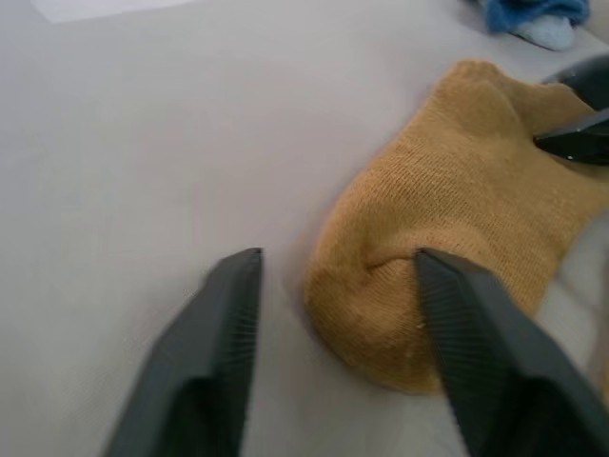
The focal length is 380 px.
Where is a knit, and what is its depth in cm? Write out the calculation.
Pixel: (463, 186)
Endpoints: (378, 155), (540, 299)
Span in pixels = sqrt((540 - 378)^2 + (299 - 155)^2) = 217 px
Real span: about 7.6 cm
Depth = focal length * real span / span in pixels = 380 * 7.6 / 217 = 13.3 cm
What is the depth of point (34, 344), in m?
0.084
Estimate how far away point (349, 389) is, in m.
0.094
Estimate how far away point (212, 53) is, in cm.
16.4
